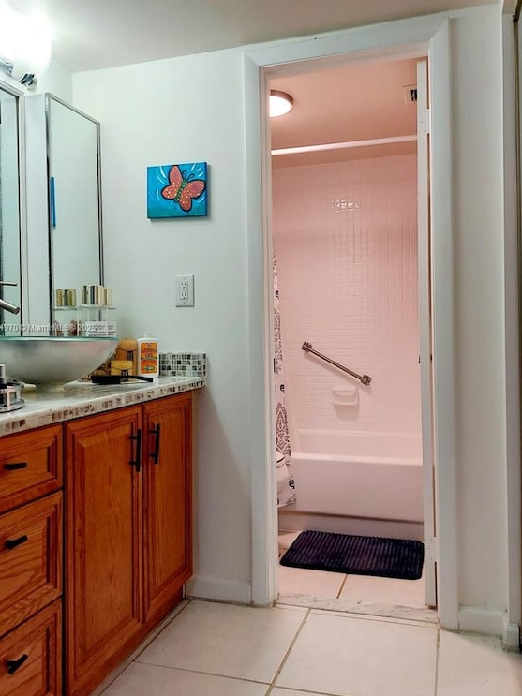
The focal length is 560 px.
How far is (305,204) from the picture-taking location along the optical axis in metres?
3.57

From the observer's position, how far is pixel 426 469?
202 centimetres

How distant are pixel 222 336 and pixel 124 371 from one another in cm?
38

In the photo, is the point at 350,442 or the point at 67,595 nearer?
the point at 67,595

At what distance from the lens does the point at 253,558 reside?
2091 mm

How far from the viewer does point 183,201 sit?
213cm

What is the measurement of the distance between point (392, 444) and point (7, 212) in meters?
2.52

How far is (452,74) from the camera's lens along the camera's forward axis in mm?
1832

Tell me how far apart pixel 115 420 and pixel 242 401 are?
602 mm

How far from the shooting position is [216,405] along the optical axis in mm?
2138

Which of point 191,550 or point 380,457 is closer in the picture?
point 191,550

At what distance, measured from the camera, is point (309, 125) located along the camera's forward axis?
2.84 metres

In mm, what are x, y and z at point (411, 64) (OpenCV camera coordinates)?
(605, -1139, 2190)

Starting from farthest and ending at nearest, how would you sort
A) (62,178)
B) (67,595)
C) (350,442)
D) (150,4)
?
(350,442)
(62,178)
(150,4)
(67,595)

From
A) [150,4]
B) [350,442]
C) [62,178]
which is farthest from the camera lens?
[350,442]

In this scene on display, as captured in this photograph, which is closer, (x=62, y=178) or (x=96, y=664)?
(x=96, y=664)

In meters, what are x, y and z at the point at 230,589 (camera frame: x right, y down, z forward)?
(-0.12, 0.90, 2.13)

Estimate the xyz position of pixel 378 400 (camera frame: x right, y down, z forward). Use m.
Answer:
(0.74, 0.33, 3.50)

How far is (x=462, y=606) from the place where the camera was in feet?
6.22

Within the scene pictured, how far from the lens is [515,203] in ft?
5.73

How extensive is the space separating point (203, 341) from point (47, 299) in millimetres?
584

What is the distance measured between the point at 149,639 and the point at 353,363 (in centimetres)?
209

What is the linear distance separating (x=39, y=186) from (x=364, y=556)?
2.05m
